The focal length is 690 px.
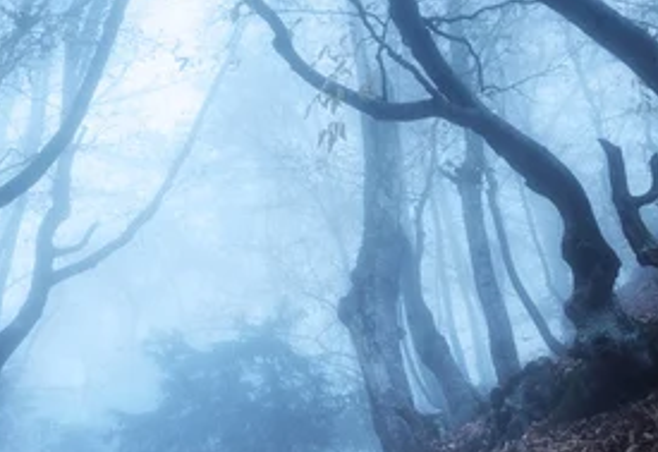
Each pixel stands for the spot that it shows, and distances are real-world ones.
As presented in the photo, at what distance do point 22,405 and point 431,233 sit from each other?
2387cm

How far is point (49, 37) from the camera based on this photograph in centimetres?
1627

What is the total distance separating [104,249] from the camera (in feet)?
58.8

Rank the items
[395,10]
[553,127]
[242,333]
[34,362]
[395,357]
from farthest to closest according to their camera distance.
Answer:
[34,362], [553,127], [242,333], [395,357], [395,10]

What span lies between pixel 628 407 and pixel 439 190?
2619 cm

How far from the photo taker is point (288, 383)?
22426mm

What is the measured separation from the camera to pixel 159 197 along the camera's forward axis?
65.4 feet

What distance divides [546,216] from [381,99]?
1261 inches

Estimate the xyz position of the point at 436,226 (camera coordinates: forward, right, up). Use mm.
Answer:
(32693, 4686, -144)

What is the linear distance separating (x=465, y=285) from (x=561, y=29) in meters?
15.0

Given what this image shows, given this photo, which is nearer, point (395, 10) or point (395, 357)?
point (395, 10)

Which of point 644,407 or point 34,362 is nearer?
point 644,407

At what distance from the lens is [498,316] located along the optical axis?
15.3 m

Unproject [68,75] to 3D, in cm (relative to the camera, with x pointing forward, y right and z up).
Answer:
(1959, -762, 435)

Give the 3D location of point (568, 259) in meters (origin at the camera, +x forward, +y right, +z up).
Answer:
(9.36, 2.97, -0.48)

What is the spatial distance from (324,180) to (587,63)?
12678 mm

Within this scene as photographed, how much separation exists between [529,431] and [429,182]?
10213mm

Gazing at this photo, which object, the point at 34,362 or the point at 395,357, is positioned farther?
the point at 34,362

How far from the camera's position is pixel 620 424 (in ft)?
25.7

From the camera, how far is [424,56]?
956 cm

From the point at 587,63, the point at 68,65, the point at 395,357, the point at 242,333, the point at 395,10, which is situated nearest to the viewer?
the point at 395,10

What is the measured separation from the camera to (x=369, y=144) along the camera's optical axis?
56.6 ft

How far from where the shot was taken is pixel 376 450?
2531cm
